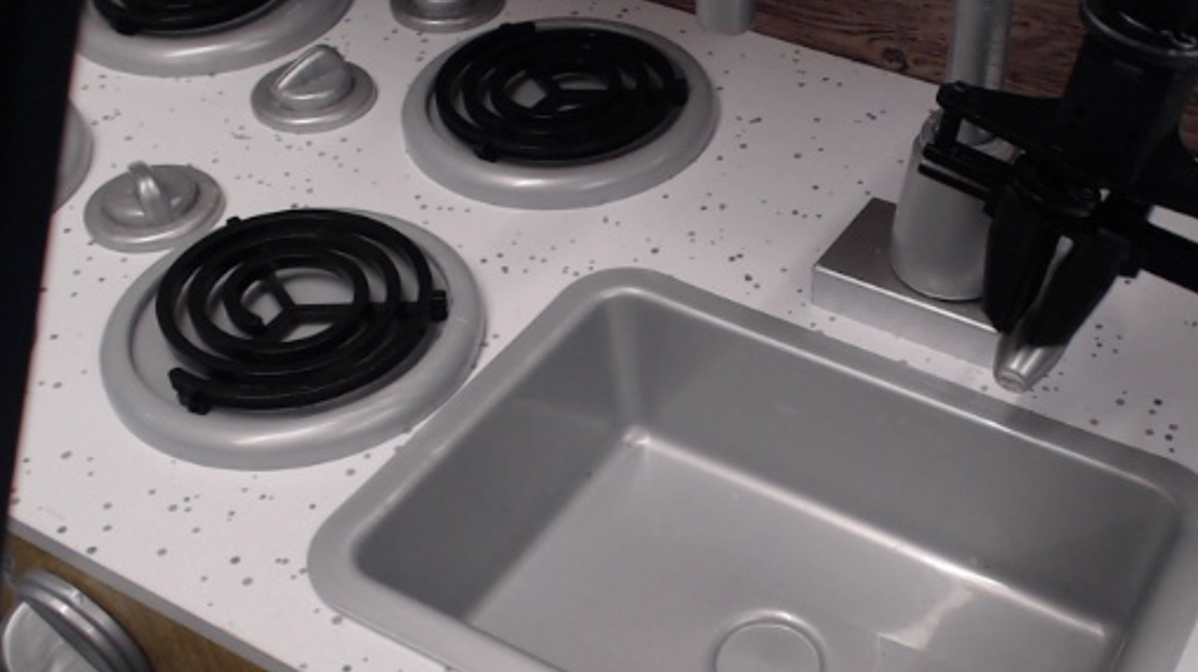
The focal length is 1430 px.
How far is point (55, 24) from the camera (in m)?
0.134
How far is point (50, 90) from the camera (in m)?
0.137
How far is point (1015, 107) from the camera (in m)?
0.429
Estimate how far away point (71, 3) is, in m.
0.134
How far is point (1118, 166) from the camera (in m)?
0.406
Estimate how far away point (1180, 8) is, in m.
0.369
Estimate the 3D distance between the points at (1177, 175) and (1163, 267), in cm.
2.7
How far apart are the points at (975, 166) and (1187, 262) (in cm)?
6.9
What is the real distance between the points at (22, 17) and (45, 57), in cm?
0.5
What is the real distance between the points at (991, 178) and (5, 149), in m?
0.336
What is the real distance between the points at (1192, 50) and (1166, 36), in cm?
0.8
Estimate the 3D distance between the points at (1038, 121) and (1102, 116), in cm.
2.9
